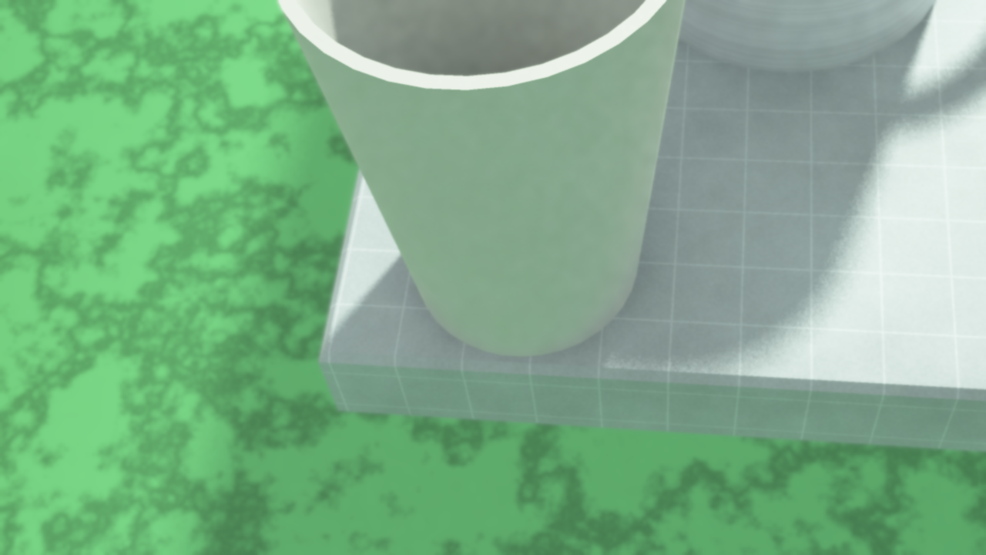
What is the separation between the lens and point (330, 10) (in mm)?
288

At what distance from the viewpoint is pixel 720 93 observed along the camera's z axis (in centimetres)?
37.7

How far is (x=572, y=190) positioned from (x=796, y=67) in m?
0.13

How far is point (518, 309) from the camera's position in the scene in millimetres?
316

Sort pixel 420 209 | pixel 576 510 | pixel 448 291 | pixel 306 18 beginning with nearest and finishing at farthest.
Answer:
pixel 306 18, pixel 420 209, pixel 448 291, pixel 576 510

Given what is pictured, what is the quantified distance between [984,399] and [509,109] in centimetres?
14.7

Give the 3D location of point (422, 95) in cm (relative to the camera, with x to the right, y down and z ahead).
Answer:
(-1.2, -3.1, 24.2)

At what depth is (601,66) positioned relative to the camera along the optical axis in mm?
244

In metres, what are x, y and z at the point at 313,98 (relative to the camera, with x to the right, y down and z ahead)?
(-0.178, -0.178, 1.399)

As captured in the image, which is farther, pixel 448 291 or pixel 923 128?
pixel 923 128

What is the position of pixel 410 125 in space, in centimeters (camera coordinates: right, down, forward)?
(-1.5, -2.7, 25.3)

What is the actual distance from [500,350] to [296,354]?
3.020 feet

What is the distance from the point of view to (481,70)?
337 mm

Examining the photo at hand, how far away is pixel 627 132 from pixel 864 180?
0.11 m

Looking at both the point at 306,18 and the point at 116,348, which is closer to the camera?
the point at 306,18

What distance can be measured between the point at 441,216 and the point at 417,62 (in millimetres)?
57

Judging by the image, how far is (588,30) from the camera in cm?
32.0

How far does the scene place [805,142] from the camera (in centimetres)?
36.6

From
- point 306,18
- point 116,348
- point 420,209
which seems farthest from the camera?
point 116,348

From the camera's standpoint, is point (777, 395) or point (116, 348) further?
point (116, 348)

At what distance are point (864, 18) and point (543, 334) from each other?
0.12 meters

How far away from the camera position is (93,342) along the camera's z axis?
1.27 meters

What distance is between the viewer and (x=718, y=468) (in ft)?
3.75
